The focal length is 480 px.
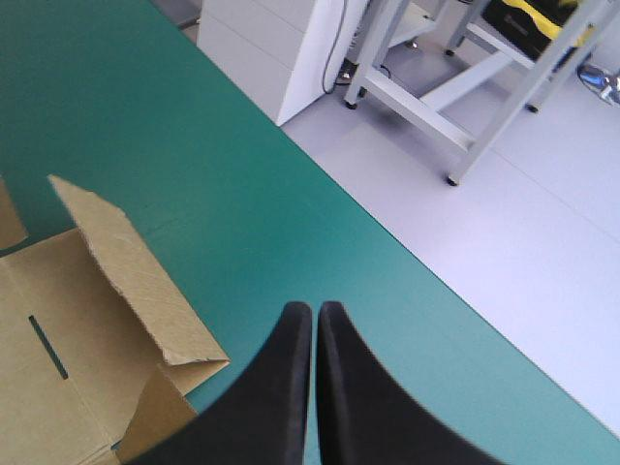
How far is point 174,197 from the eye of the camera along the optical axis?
49.1 cm

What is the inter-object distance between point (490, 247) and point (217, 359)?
53.78 inches

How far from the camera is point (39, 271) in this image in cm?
39.5

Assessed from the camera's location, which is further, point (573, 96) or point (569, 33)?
point (573, 96)

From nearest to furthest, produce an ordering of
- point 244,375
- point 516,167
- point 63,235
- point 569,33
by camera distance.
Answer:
1. point 244,375
2. point 63,235
3. point 569,33
4. point 516,167

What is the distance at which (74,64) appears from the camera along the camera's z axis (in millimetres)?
572

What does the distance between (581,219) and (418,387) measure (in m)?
1.685

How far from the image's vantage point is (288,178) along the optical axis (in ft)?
1.828

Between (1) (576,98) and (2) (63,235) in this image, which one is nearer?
(2) (63,235)

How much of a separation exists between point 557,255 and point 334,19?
1.082m

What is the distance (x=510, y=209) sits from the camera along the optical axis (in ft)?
5.708

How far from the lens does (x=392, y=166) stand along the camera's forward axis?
1694mm

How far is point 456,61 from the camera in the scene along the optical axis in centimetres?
232.8

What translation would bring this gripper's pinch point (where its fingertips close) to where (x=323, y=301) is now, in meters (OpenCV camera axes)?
(0.012, 0.057, 0.341)

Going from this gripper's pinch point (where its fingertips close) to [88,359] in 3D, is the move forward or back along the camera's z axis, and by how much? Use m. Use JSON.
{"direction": "forward", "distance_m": 0.241}

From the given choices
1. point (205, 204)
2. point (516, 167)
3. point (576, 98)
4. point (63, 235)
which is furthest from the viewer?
point (576, 98)

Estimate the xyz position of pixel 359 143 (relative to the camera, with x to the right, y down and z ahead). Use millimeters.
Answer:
(184, -238, 1722)

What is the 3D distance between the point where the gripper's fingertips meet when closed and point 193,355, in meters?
0.245

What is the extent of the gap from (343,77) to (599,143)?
4.243 ft

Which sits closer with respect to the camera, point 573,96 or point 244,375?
point 244,375

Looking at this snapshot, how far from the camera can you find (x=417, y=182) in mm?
1676

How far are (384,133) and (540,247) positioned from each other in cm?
67.5

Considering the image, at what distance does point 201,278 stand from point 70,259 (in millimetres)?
111

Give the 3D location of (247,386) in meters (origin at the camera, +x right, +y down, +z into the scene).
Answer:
(-0.010, 0.030, 0.081)

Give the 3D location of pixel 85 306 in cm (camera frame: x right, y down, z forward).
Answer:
(-17.9, 7.8, 38.7)

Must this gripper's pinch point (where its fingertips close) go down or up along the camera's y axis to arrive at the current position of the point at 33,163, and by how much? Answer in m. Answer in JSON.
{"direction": "up", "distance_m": 0.077}

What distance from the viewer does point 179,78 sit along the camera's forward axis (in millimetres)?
612
